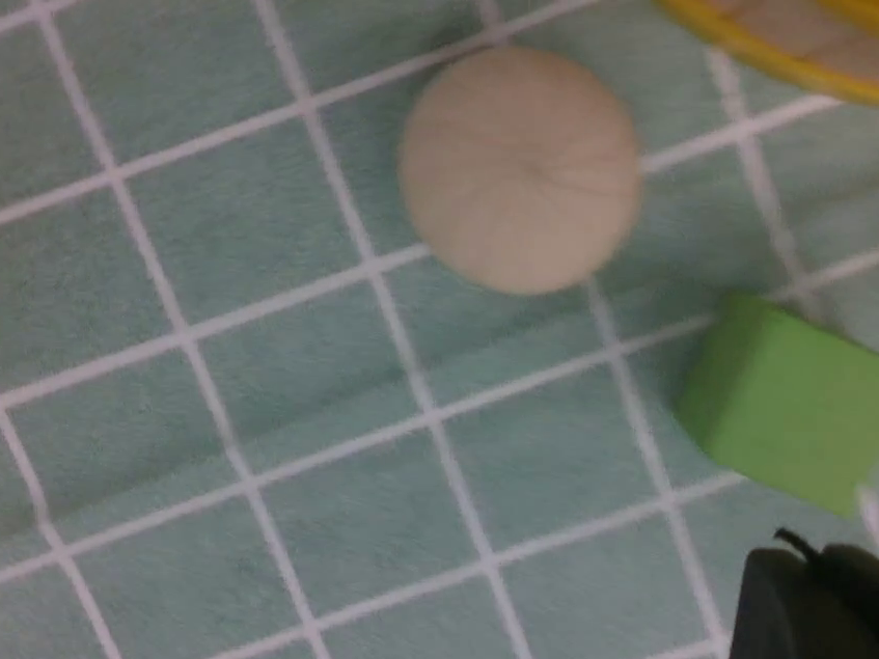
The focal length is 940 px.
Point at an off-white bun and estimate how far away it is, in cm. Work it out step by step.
Location: (520, 177)
Edge pixels: (508, 48), (531, 293)
Size in the image = √((531 − 508)² + (293 − 48)²) = 246 px
True size ≈ 5.3 cm
Distance = focal length × true size ÷ size in the image = 940 × 5.3 ÷ 246 = 20.3 cm
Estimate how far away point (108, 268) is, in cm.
22.3
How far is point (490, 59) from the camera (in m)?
0.205
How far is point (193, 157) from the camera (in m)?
0.221
